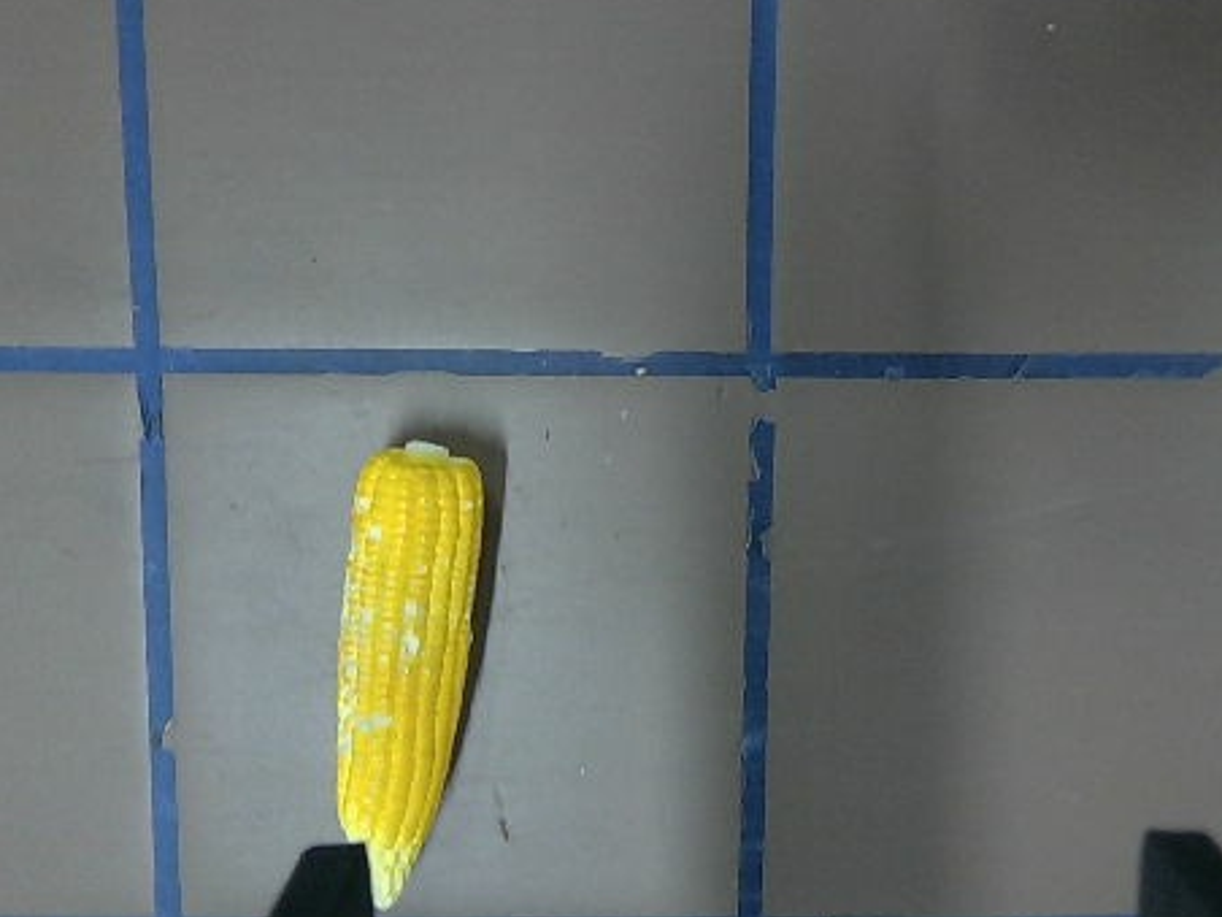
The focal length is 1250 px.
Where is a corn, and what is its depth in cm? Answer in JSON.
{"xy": [420, 496], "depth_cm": 45.1}
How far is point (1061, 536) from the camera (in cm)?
50.4
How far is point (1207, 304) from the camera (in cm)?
49.3
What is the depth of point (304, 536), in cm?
49.7
